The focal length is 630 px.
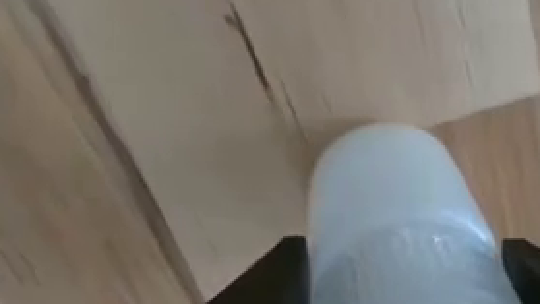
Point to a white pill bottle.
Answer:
[407, 297]

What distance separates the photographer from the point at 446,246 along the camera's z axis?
8.9cm

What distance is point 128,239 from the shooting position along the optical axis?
14.0cm

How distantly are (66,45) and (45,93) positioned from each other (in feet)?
0.04

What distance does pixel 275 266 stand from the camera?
9.4 centimetres

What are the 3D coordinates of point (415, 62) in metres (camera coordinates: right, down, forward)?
(0.029, -0.018, 0.123)

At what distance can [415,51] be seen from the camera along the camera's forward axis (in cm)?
12.3

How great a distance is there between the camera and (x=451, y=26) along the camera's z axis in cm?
12.0

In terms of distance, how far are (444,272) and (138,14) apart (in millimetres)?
73

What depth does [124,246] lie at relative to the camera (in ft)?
0.46

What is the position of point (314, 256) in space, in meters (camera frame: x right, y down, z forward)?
(0.008, 0.017, 0.102)

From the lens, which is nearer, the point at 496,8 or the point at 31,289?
the point at 496,8

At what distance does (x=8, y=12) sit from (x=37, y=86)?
0.047ft

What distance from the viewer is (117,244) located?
140 millimetres

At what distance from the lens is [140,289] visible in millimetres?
145

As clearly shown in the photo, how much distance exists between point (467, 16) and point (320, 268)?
5.9 cm

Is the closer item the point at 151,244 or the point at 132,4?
the point at 132,4
